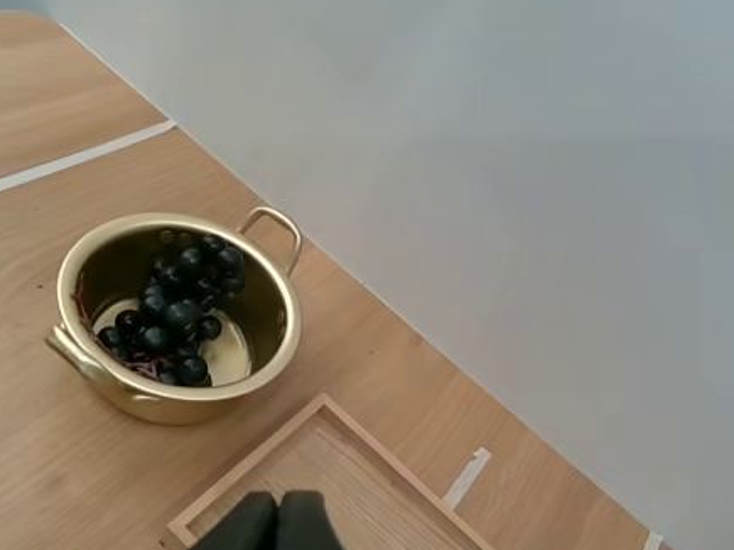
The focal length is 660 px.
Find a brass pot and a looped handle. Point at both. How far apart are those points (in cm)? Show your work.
Brass pot: pixel (100, 282), depth: about 47.8 cm
Looped handle: pixel (257, 213), depth: about 51.1 cm
Difference in the image plane: about 12.4 cm
Depth difference = 51.1 - 47.8 = 3.3 cm
Total distance = sqrt(difference in the image plane^2 + depth difference^2) = sqrt(12.4^2 + 3.3^2) = 12.8 cm
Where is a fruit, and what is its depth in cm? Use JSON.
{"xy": [208, 324], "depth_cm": 49.6}
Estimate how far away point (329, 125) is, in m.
0.568
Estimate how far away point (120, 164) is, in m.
0.613
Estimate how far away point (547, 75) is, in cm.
44.5
